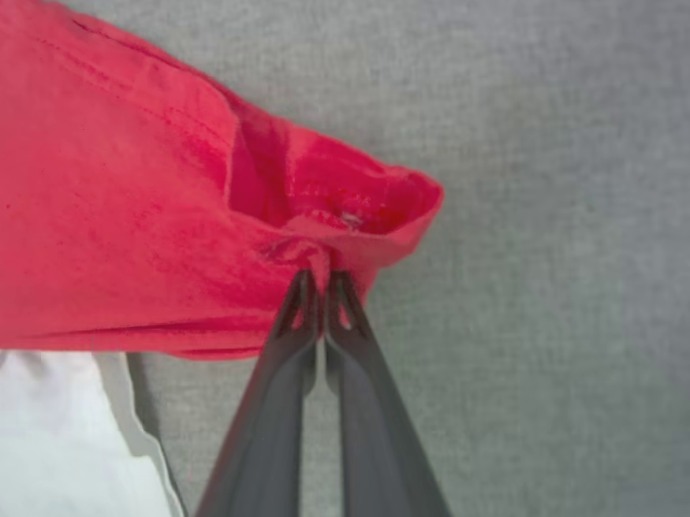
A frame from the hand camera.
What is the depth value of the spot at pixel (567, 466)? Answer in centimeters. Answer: ~12.4 cm.
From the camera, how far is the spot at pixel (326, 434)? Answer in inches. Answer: ~5.1 in.
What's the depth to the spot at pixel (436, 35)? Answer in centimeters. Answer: ~11.8 cm.
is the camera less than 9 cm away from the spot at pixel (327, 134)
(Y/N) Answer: N.
